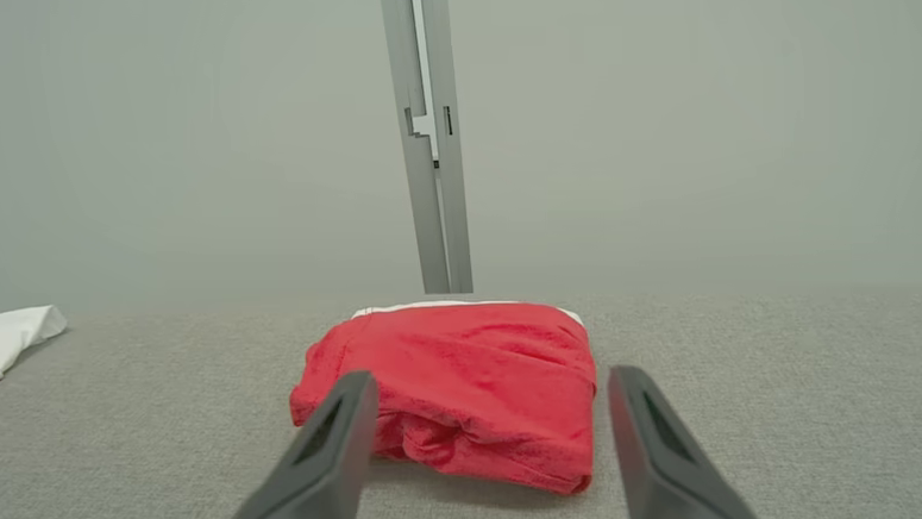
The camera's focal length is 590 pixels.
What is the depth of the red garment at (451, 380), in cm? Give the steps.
Actual span ~ 15.9 cm
Endpoints: (307, 355), (591, 406)
Span in the image = sqrt((591 - 307)**2 + (406 - 355)**2) = 289 px
Depth = focal length * actual span / span in the image = 590 * 15.9 / 289 = 32.5 cm
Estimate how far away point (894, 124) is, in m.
0.69
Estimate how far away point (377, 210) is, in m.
0.84
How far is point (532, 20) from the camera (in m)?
0.70
